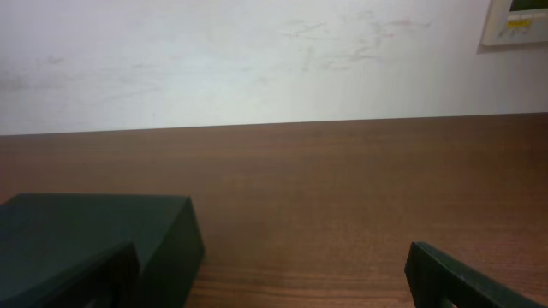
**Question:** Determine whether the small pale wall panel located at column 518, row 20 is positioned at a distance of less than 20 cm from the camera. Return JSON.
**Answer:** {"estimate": false}

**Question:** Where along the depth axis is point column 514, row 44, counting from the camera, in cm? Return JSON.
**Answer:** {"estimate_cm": 51.8}

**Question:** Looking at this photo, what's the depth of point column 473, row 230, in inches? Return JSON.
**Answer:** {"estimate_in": 13.1}

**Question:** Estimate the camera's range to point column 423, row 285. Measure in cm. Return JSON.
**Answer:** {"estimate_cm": 8.4}

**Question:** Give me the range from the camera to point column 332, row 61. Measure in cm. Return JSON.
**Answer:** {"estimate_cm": 57.0}

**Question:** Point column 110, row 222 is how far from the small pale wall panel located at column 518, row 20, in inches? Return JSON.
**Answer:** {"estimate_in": 27.3}

